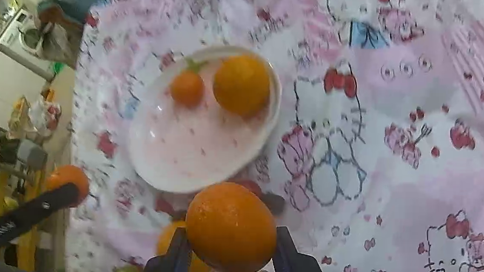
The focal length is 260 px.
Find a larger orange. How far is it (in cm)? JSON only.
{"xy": [229, 224], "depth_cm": 9.8}
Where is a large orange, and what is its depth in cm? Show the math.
Position in the image: (240, 80)
Endpoints: (212, 86), (269, 86)
Size in pixels = 269 - 212 = 57 px
Actual size ~ 5.8 cm
Depth = focal length * actual size / size in pixels = 260 * 5.8 / 57 = 26.5 cm
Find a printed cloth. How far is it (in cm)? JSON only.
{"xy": [420, 41], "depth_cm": 19.8}
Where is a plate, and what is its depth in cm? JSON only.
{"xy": [181, 149], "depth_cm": 31.3}
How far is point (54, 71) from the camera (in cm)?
215.5
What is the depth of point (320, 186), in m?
0.213
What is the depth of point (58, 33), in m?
0.650
